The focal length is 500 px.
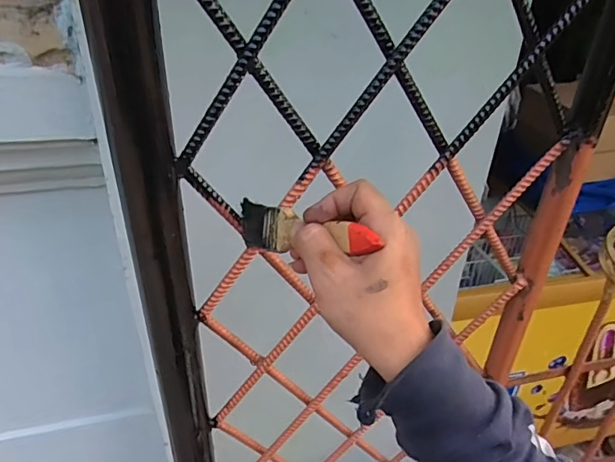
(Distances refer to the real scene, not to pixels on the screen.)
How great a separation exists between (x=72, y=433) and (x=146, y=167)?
27.89 inches

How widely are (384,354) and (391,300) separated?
0.031 m

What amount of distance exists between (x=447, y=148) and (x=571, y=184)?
0.142 metres

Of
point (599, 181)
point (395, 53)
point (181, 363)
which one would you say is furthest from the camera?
point (599, 181)

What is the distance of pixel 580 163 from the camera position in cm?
46.8

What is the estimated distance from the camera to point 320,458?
69.2 centimetres

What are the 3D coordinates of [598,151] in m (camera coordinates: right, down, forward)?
(0.863, -0.236, 1.466)

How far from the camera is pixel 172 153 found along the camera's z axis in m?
0.386

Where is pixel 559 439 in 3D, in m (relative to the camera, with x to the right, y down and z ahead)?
(0.779, 0.642, 1.528)

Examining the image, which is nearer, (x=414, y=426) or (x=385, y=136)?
(x=414, y=426)

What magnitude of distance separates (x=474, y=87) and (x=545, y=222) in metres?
0.179

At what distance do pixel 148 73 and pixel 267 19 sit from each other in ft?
0.302

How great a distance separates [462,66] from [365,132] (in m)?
0.140

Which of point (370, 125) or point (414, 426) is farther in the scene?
point (370, 125)

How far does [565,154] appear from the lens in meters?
0.471

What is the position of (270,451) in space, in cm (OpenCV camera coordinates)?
(-4.8, 28.4, 63.7)

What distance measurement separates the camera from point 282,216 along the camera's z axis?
1.215ft

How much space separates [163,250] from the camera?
42.5 centimetres

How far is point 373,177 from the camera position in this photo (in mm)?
583

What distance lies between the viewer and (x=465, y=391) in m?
0.279

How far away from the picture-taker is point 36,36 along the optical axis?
1.472ft

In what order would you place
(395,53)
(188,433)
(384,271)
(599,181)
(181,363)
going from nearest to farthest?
(384,271) < (395,53) < (181,363) < (188,433) < (599,181)

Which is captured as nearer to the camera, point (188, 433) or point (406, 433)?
point (406, 433)
